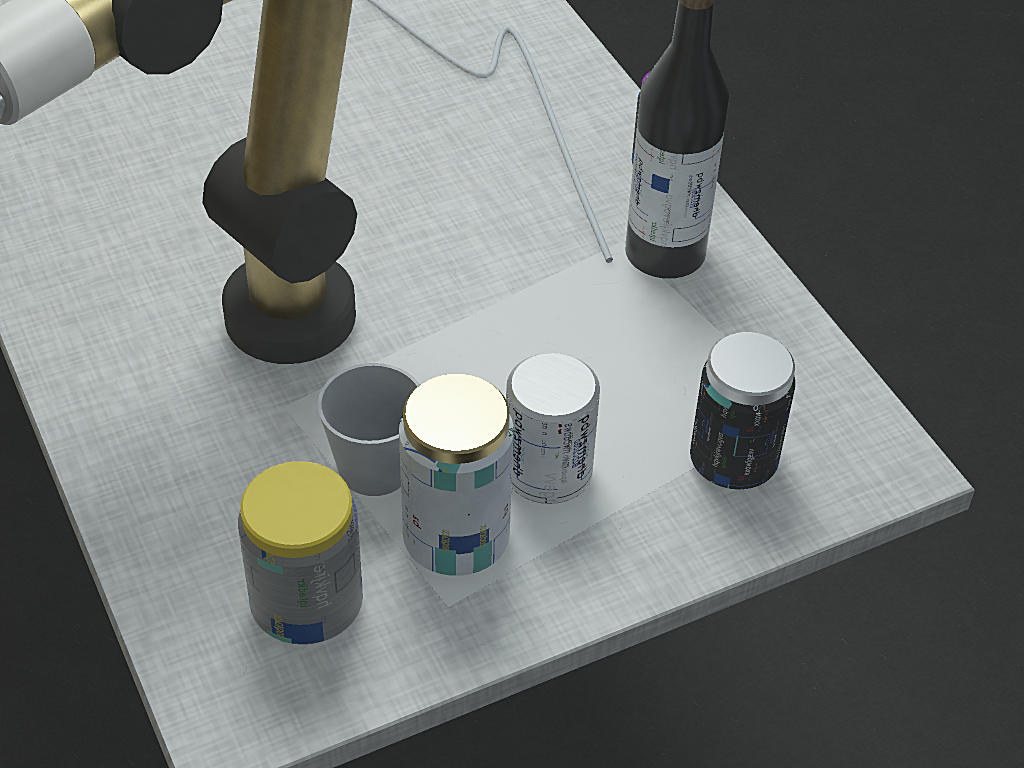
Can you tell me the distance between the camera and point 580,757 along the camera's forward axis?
2127 millimetres

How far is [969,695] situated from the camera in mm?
2199

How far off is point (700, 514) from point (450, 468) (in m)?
0.25

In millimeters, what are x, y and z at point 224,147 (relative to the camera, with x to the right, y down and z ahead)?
(-283, -233, 1735)

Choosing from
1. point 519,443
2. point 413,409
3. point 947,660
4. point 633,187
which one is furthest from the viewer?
point 947,660

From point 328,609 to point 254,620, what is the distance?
0.257 ft

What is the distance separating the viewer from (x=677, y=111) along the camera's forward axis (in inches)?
58.48

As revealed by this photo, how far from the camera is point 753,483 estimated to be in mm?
1451

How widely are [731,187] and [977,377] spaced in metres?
0.52

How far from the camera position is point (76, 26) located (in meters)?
1.23

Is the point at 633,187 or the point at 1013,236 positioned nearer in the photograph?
the point at 633,187

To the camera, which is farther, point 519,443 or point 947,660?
point 947,660

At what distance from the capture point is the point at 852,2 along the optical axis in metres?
3.17

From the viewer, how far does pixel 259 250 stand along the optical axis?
1.44 meters

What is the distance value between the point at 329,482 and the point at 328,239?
0.857ft

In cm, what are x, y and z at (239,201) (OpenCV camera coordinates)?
(-22.4, -15.0, 144.7)

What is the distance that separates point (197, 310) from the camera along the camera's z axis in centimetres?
158.5

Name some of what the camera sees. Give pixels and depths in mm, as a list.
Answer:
- jar [301, 552]: 1262 mm
- can [552, 426]: 1369 mm
